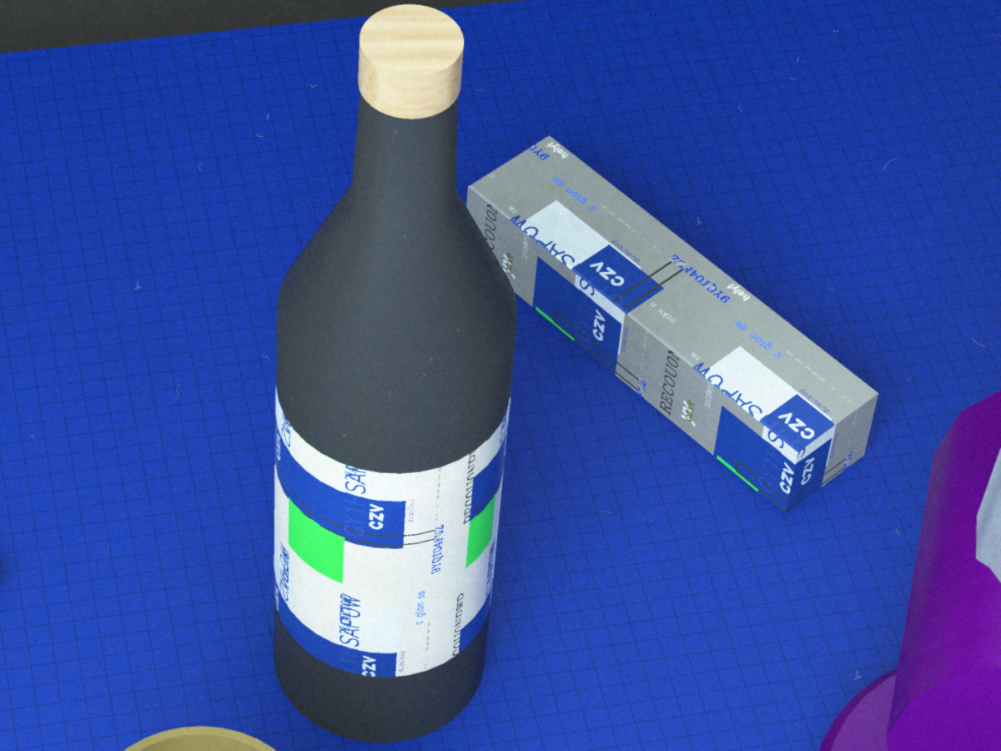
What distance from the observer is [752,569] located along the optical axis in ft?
3.827

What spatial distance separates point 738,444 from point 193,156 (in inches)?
10.51

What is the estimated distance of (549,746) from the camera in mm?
1109

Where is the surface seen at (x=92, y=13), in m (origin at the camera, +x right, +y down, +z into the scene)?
(-0.192, -0.170, 1.478)

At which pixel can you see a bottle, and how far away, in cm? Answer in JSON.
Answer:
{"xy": [391, 413], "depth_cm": 97.1}

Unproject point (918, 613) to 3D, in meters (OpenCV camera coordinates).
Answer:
(0.128, 0.073, 0.967)

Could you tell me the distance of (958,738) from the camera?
3.096ft

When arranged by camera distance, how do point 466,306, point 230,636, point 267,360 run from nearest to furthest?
point 466,306, point 230,636, point 267,360

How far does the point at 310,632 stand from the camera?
3.514 feet

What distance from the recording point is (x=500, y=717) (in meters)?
1.116

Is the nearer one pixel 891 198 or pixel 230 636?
pixel 230 636

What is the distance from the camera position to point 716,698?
3.698ft

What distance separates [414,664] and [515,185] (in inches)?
9.47

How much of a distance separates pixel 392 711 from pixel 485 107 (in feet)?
1.063

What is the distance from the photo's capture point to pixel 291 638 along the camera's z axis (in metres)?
1.086

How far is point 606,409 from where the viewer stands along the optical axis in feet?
3.981

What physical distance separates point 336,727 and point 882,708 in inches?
7.51

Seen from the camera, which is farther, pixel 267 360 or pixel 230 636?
pixel 267 360
